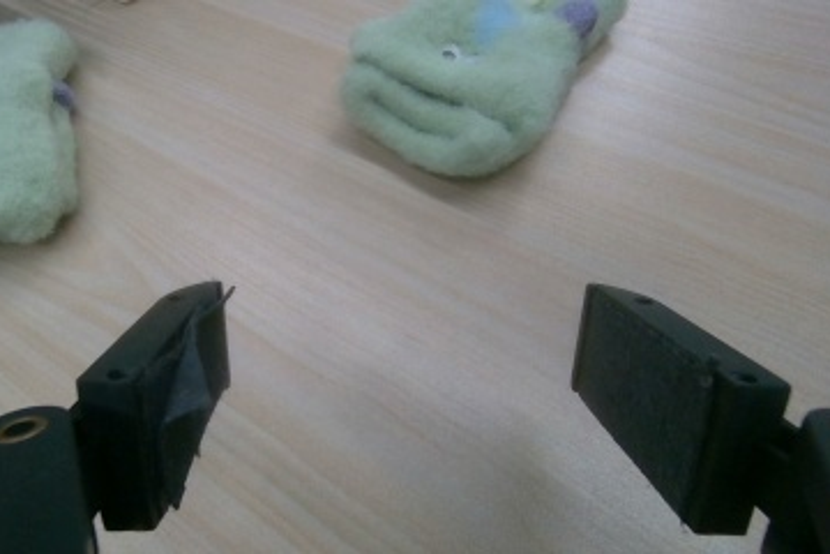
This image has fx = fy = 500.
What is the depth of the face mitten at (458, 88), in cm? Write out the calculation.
Physical span ≈ 7.4 cm
Edge pixels: (342, 88), (568, 88)
Span in the image = 568 - 342 = 226 px
Distance from the camera = focal length * physical span / span in the image = 500 * 7.4 / 226 = 16.4 cm
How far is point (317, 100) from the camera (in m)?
0.193
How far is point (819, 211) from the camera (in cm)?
14.7
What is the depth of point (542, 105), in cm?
15.1
